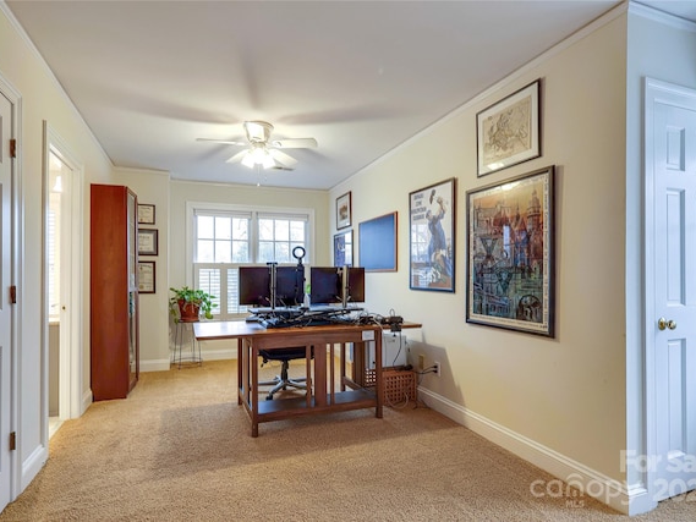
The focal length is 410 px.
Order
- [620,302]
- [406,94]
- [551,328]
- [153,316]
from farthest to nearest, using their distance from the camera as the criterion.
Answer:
1. [153,316]
2. [406,94]
3. [551,328]
4. [620,302]

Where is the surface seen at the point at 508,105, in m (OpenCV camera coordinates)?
(1.07, -1.04, 2.69)

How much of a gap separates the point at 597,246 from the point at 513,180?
2.36 feet

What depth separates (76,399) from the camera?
3.41m

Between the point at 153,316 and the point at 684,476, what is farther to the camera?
the point at 153,316

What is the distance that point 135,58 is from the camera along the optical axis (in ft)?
8.09

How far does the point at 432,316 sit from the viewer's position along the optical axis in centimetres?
356

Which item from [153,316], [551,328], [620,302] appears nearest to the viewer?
[620,302]

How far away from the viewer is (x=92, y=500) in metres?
2.15

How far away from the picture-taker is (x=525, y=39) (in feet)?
7.50

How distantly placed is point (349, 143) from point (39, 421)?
3.28 m

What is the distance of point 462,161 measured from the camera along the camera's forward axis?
316cm

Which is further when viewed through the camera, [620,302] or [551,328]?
[551,328]

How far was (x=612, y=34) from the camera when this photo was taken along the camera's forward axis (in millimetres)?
2044

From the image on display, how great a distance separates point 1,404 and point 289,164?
3.45 metres

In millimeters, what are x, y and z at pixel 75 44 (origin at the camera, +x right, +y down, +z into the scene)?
(-1558, -1238, 2343)

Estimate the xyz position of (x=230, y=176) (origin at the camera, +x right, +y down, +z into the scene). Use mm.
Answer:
(-1570, -1131, 5453)

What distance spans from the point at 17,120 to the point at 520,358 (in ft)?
10.5

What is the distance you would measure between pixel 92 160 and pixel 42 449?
2.58 metres

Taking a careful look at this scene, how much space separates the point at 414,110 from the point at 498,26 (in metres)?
1.14

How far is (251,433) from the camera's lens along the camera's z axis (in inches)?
118

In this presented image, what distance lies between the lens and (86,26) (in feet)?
7.13

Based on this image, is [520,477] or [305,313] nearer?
[520,477]
